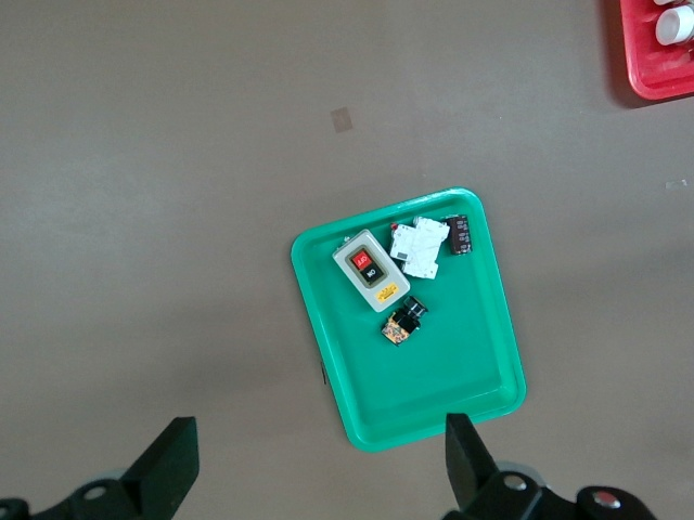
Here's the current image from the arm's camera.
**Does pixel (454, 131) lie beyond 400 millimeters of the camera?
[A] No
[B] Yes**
B

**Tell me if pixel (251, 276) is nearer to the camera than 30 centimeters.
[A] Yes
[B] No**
B

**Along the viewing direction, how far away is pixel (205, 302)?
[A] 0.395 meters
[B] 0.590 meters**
B

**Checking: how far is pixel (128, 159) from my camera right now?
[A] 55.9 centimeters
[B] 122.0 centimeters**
A

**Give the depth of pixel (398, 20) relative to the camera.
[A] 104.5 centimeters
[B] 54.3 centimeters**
B

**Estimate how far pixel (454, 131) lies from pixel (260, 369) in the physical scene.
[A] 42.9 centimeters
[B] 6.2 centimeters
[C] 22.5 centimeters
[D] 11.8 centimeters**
A

